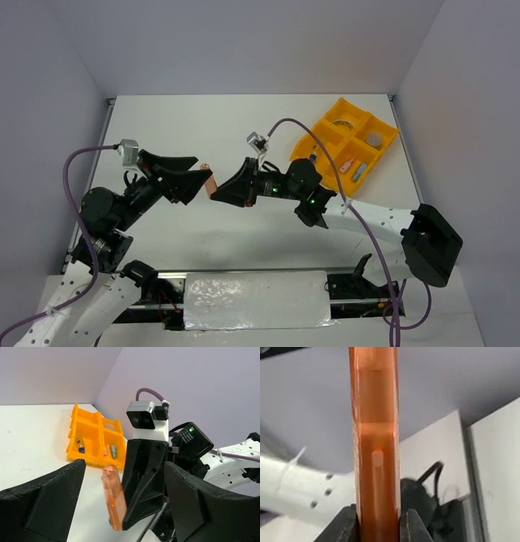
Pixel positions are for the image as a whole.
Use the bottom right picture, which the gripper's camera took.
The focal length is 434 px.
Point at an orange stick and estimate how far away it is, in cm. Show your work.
Position in the image: (375, 411)
Edge pixels: (353, 422), (398, 421)
Apparent size = √((398 - 353)² + (422 - 421)²) = 45 px
True size ≈ 1.3 cm
Depth = focal length × true size / apparent size = 434 × 1.3 / 45 = 12.5 cm
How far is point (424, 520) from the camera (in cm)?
44.2
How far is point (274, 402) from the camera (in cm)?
72.5
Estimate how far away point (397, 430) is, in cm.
12.5
